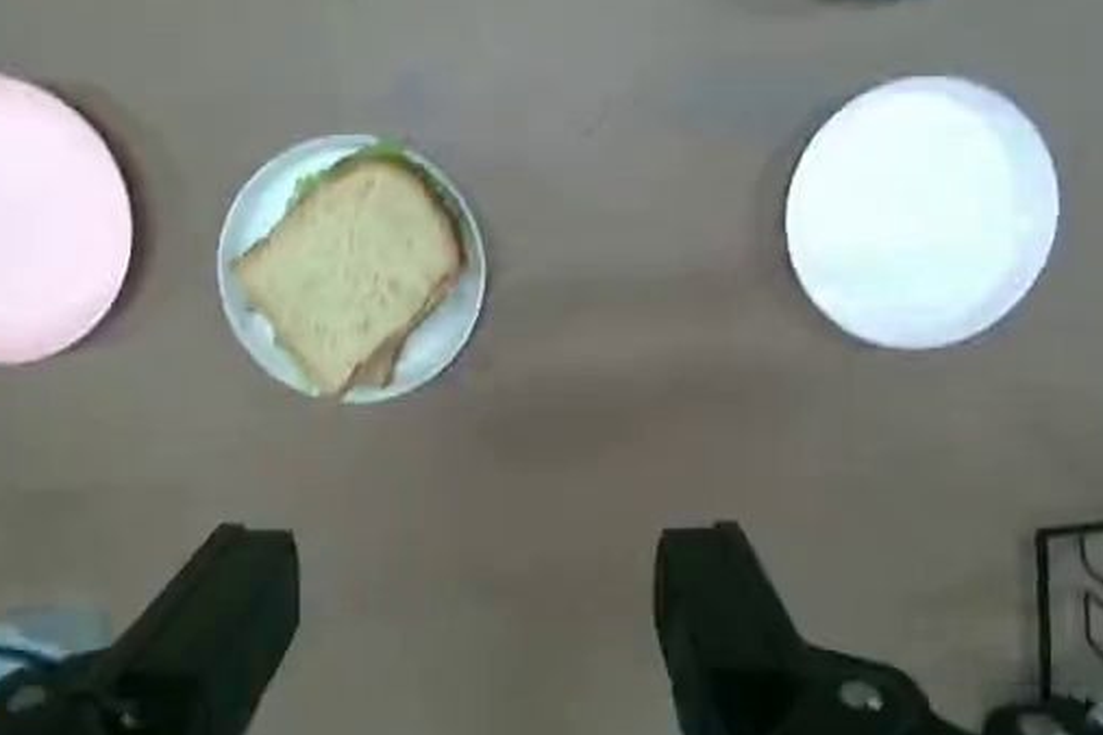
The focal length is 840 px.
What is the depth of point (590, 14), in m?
0.572
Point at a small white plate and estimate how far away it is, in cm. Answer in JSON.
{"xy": [434, 344], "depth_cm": 59.9}
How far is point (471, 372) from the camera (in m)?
0.612
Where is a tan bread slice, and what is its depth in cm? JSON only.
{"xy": [357, 266], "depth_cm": 53.0}
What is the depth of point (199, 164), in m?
0.593
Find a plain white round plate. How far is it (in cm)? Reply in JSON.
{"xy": [923, 212], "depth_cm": 58.1}
